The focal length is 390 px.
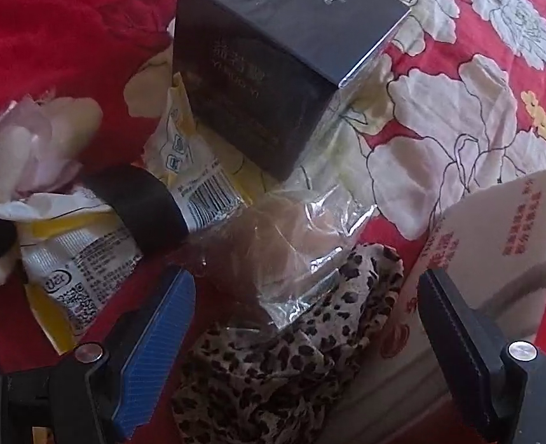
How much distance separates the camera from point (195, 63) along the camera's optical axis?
153 millimetres

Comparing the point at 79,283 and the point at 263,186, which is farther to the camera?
the point at 263,186

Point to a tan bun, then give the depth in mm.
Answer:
(292, 250), 133 mm

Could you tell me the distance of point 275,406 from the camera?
130 mm

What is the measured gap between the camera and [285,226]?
136 millimetres

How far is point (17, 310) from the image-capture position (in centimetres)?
13.7

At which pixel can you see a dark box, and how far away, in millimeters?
(279, 52), 123 millimeters

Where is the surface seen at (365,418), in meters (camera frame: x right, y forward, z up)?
(0.031, 0.126, -0.072)

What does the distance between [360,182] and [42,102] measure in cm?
16.0

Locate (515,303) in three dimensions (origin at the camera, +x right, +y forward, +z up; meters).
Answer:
(0.074, 0.103, -0.028)

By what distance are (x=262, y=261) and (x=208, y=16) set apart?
3.57 inches

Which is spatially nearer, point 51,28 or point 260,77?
point 260,77

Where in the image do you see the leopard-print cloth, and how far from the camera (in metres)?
(267, 388), 0.126 metres

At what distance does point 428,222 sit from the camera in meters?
0.186

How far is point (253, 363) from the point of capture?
131mm

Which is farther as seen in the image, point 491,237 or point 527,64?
point 527,64

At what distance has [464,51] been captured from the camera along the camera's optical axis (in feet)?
0.732

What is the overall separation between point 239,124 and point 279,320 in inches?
3.35

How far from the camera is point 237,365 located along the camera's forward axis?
13.1 cm

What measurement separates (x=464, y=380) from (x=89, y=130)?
163mm

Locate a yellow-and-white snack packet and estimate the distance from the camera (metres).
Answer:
(94,263), 0.130 metres

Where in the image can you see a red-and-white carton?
(539, 263)
